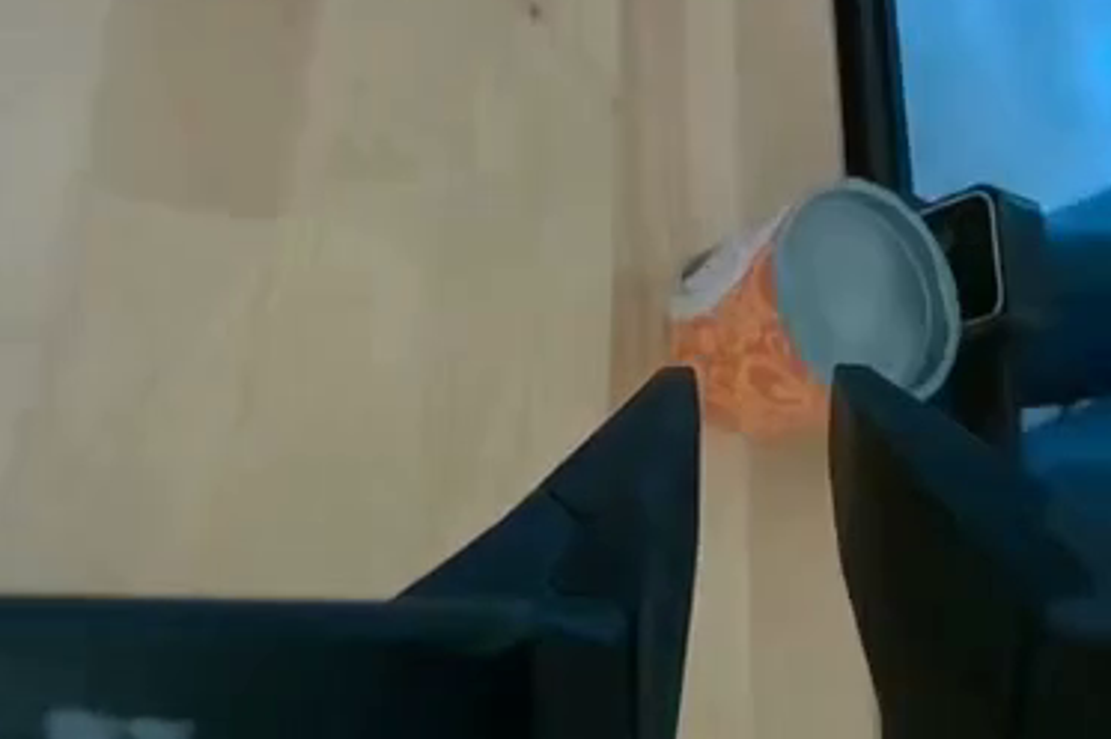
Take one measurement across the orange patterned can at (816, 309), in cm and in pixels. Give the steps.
Actual size ≈ 8.4 cm
Edge pixels: (675, 351), (949, 270)
Size in the image = √((949 − 675)² + (351 − 270)²) = 286 px
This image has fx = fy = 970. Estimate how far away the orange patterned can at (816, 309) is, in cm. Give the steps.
Distance from the camera = focal length × actual size ÷ size in the image = 970 × 8.4 ÷ 286 = 28.5 cm
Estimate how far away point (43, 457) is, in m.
0.21
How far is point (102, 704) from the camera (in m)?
0.04
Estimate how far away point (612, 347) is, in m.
0.29
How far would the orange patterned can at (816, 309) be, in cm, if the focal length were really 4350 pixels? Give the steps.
Distance from the camera = focal length × actual size ÷ size in the image = 4350 × 8.4 ÷ 286 = 127.8 cm
